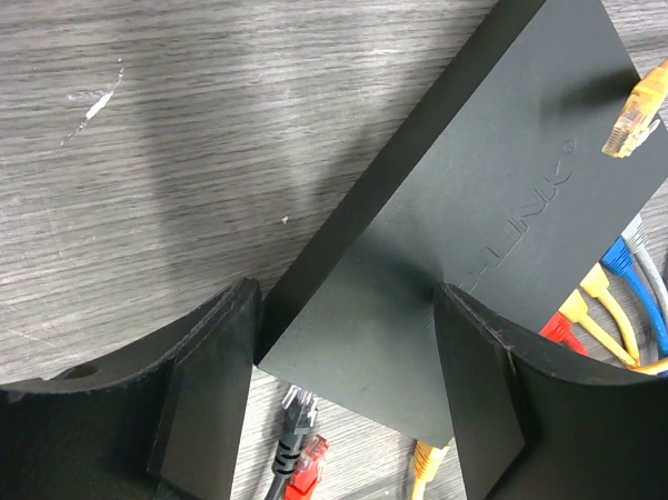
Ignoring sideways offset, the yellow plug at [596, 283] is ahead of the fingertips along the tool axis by 29 millimeters.
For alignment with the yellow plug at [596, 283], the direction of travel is right.
